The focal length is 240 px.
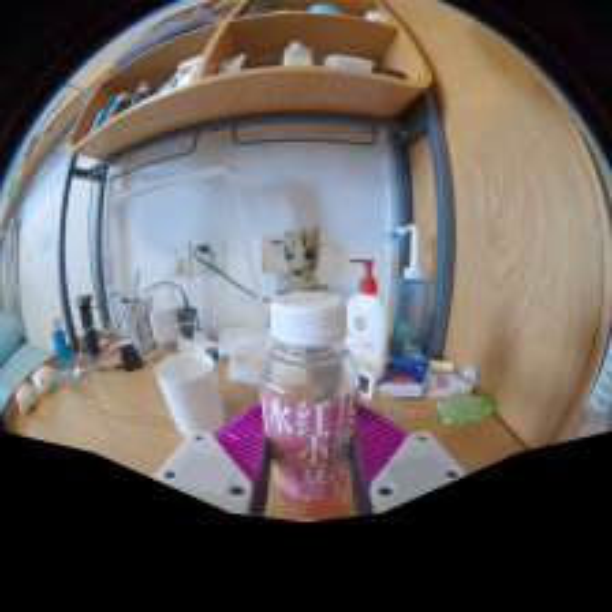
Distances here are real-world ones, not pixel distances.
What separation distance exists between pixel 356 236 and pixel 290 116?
0.319 m

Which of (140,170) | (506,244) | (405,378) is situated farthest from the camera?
(140,170)

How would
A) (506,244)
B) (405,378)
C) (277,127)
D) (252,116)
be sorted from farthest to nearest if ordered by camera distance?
(277,127) > (252,116) > (405,378) > (506,244)

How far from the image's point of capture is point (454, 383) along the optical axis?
0.303 metres

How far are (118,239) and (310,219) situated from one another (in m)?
0.551

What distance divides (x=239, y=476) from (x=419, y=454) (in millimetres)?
74

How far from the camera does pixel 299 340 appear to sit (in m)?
0.093

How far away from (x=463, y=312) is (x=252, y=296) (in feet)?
1.496

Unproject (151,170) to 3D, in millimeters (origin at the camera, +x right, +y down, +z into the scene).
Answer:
(-426, -368, 468)

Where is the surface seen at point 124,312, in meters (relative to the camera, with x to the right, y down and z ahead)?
(-0.400, 0.017, 0.409)

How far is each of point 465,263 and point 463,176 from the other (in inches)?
5.99

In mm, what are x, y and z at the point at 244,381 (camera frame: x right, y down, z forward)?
(-101, 124, 367)

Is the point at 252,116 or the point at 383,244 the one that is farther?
the point at 383,244

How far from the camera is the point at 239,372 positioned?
1.174 ft

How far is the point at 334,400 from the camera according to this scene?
92mm

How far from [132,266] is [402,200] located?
2.366ft

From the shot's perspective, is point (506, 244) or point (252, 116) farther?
point (252, 116)

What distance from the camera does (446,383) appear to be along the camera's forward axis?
312 mm

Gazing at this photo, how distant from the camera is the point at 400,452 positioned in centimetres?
8.3

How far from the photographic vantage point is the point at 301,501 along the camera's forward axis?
11.1 cm

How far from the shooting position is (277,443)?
10.1 cm

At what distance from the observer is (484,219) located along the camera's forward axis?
0.265m

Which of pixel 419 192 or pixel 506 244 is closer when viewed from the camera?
pixel 506 244
